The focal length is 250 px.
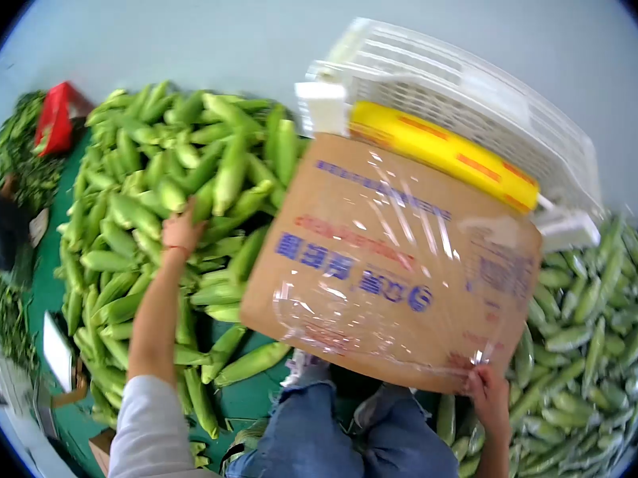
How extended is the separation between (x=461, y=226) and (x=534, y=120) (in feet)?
0.748

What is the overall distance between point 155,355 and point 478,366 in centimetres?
47.8

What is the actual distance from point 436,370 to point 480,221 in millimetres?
256

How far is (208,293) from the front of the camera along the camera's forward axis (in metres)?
0.565

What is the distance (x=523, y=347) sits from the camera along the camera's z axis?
42.0cm

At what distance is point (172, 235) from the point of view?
0.469 m

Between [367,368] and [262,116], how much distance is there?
686mm

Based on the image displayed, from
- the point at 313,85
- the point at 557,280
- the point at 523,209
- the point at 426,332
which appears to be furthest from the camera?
the point at 557,280

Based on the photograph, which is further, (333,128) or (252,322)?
(333,128)

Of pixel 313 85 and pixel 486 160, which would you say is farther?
pixel 486 160

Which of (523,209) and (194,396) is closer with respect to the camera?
(523,209)

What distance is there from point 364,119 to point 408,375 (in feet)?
1.470

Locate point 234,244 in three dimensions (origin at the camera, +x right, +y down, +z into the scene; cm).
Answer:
(-20.0, 1.3, 55.6)

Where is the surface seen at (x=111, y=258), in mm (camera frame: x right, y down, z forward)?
(-549, 50, 477)

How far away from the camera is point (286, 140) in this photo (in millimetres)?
595

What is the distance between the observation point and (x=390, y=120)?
41.3cm

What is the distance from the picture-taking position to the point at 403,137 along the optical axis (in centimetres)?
40.2

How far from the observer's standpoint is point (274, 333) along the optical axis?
13.30 inches

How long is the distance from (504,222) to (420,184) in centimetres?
17.7

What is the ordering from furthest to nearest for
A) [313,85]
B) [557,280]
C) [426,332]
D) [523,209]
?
[557,280], [523,209], [426,332], [313,85]

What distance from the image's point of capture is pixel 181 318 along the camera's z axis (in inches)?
20.68

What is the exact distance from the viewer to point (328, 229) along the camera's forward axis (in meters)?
0.361

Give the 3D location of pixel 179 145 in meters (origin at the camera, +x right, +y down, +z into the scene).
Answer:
(-0.423, -0.283, 0.619)
